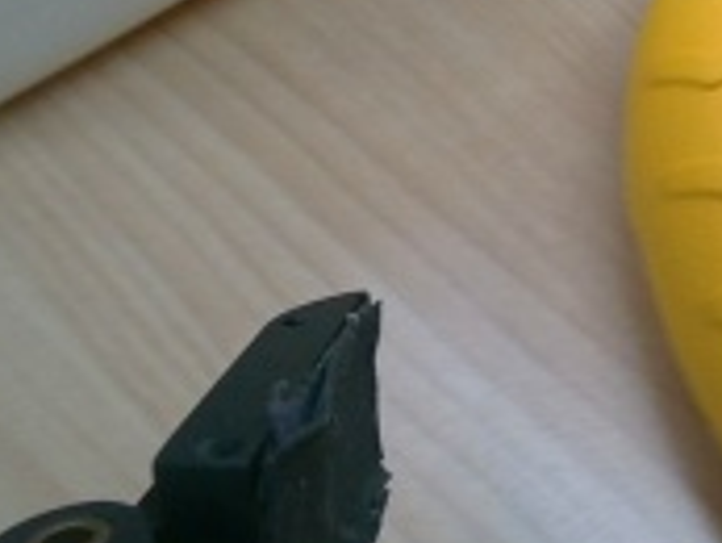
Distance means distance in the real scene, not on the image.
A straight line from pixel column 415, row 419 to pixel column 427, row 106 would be 8.4cm long.
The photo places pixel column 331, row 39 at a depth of 24.8cm.
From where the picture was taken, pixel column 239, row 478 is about 7.0cm away.
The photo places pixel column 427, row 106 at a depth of 23.2cm.
